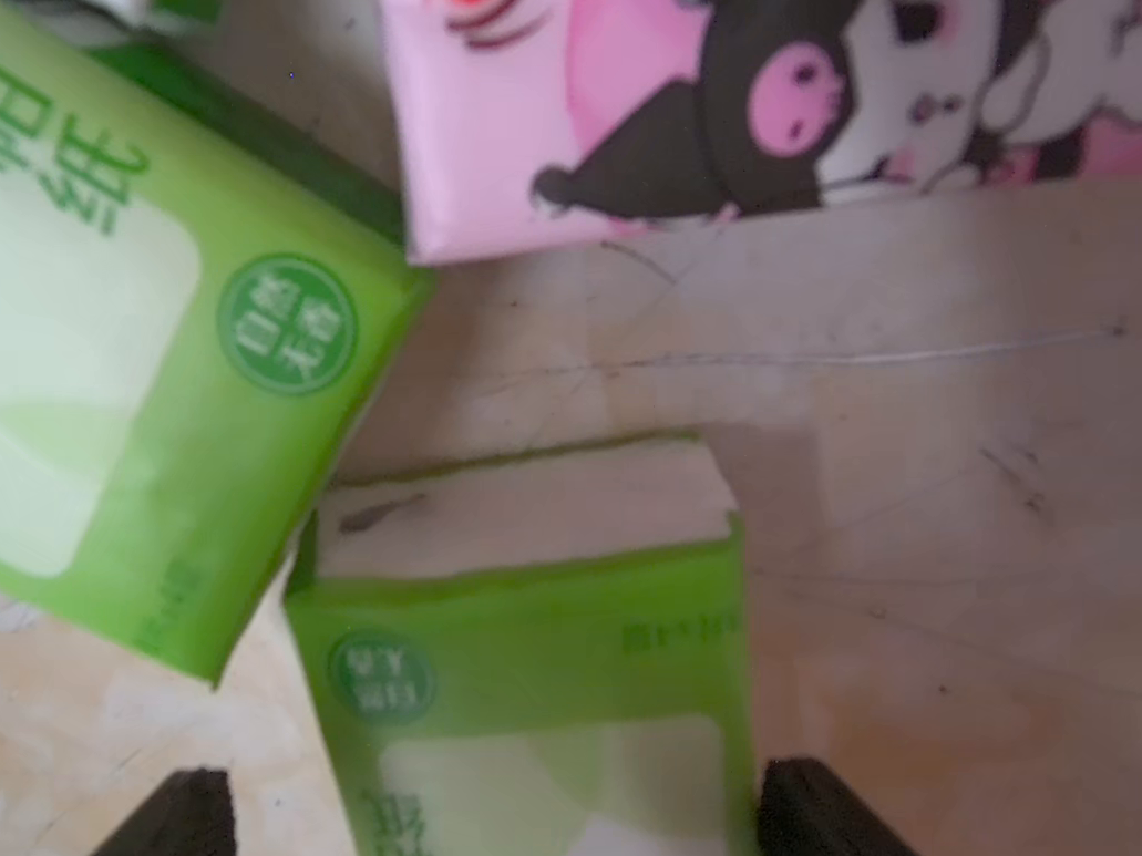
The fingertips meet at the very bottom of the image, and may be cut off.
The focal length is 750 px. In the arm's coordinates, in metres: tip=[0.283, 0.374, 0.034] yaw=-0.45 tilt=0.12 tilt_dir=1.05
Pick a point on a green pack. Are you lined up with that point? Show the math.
Green pack: pixel (535, 783)
Where the gripper would land: (487, 829)
Error right in the image ≈ 0.005 m
Error up in the image ≈ 0.012 m
Image right, in the arm's axes = (cos(yaw), sin(yaw)) = (cos(-0.45), sin(-0.45)) = (0.900, -0.435)
Image up, in the arm's axes = (-sin(yaw), cos(yaw)) = (0.435, 0.900)
Move = error right · image right + error up · image up = 0.005 · (0.900, -0.435) + 0.012 · (0.435, 0.900) = (0.010, 0.009) m
New position = tip + move = (0.283, 0.374) + (0.010, 0.009) = (0.293, 0.383) m
Distance to move = √(0.010² + 0.009²) = 0.013 m
Lined up (within 0.02 m)? 0.013 < 0.02, so yes
